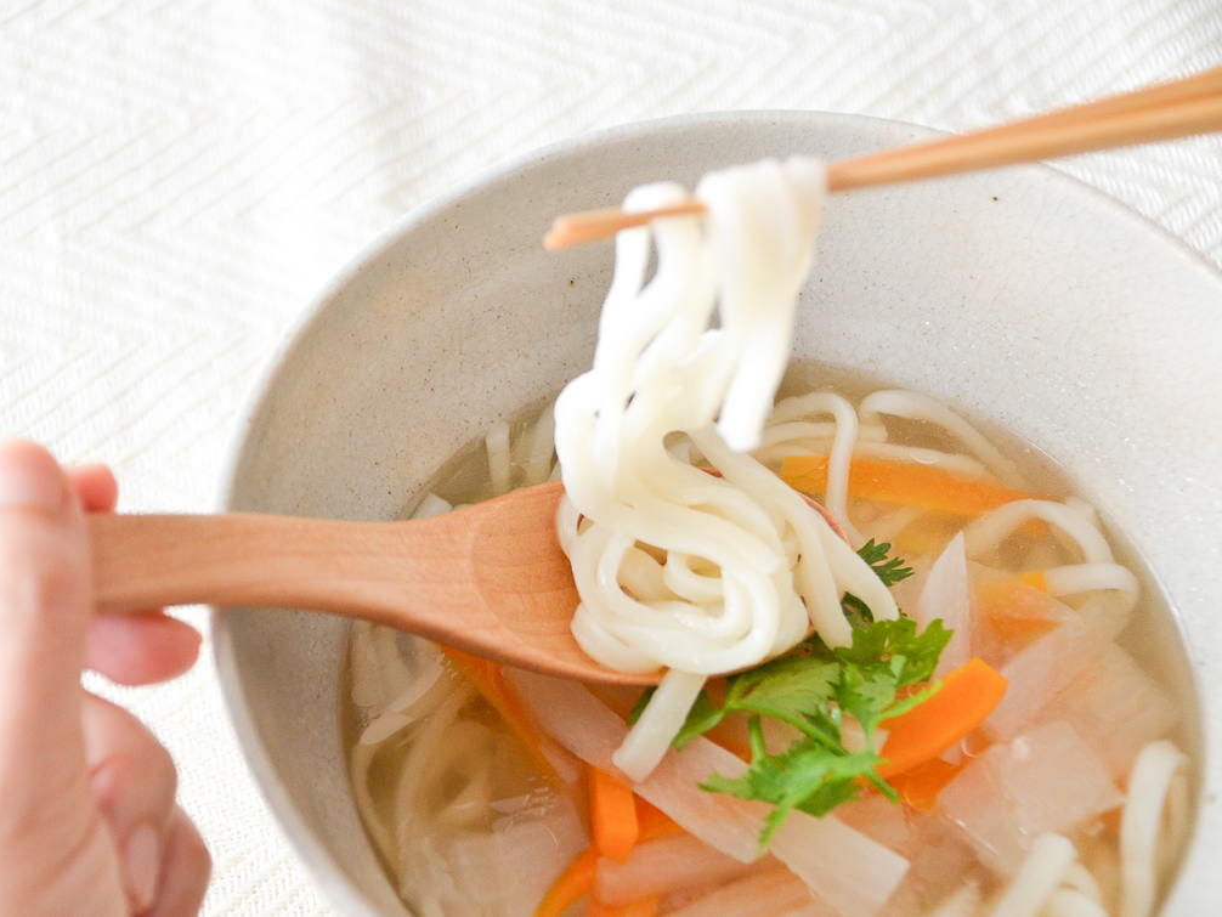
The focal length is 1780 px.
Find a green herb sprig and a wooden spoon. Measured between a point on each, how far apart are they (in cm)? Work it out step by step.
Green herb sprig: at (822, 706), depth: about 27.9 cm
Wooden spoon: at (233, 561), depth: about 25.1 cm
Gap across the image: about 9.2 cm
Depth gap = 27.9 - 25.1 = 2.8 cm
Distance = sqrt(gap across the image^2 + depth gap^2) = sqrt(9.2^2 + 2.8^2) = 9.6 cm
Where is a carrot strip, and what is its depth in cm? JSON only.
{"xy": [901, 486], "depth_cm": 33.3}
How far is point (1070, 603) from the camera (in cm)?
32.1
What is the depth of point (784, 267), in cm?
24.8
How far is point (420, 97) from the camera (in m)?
0.39
